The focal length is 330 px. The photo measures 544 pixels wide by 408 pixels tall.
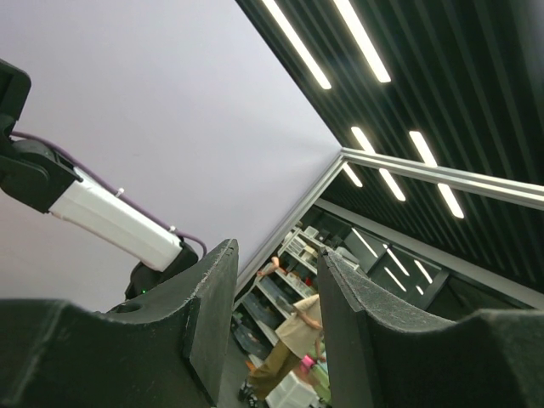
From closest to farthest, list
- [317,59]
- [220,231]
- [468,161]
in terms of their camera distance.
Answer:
[220,231] → [468,161] → [317,59]

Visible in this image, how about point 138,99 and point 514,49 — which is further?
point 514,49

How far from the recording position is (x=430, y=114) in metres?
2.449

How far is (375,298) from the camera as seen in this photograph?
0.085 meters

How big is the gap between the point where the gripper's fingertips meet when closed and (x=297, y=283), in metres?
4.765

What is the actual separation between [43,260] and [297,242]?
4.756 metres

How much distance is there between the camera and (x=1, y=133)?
0.330 m

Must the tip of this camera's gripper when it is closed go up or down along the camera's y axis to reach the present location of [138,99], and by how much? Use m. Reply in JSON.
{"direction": "up", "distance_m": 0.257}

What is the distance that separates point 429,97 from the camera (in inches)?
92.97

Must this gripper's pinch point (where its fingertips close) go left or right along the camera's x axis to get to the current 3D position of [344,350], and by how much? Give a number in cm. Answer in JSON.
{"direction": "right", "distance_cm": 1.8}

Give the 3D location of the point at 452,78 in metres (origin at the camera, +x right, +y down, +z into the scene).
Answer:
(1.084, -0.794, 2.031)

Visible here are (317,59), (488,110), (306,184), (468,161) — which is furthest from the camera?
(317,59)

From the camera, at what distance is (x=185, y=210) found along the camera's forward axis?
2.806 feet

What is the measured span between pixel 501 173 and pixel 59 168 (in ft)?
9.183

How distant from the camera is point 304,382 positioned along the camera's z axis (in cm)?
362.6

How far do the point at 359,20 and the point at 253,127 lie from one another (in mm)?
1781

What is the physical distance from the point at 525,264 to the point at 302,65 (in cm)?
293.1

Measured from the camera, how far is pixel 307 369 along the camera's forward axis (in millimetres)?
4019

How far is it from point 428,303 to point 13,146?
4452 millimetres

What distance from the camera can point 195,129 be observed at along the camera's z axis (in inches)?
31.76

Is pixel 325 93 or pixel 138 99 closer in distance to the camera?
pixel 138 99

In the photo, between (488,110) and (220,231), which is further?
(488,110)

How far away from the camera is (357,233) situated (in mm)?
5199

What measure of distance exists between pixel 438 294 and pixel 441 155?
2.206m

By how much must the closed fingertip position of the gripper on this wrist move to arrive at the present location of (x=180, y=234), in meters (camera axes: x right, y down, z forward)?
(-0.157, 0.026, 0.393)

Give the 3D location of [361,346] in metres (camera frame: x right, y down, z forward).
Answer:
(0.017, 0.029, 0.068)

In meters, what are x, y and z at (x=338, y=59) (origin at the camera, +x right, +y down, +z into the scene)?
(0.515, -1.232, 2.767)
